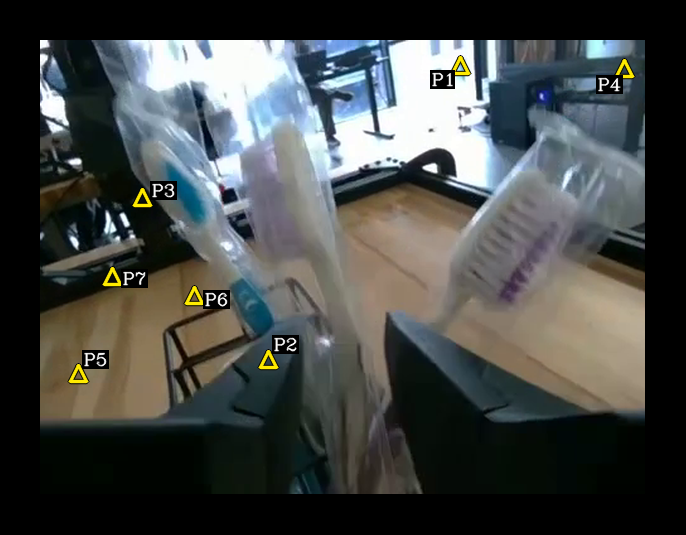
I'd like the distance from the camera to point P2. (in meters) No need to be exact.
about 0.07 m

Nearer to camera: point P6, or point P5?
point P5

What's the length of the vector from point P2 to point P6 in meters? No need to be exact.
about 0.39 m

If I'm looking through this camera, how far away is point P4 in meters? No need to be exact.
about 2.60 m

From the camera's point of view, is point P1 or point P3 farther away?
point P1

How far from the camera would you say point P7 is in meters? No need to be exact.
about 0.50 m

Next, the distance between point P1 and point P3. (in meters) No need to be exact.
about 4.73 m

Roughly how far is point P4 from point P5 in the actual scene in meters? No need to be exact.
about 3.25 m

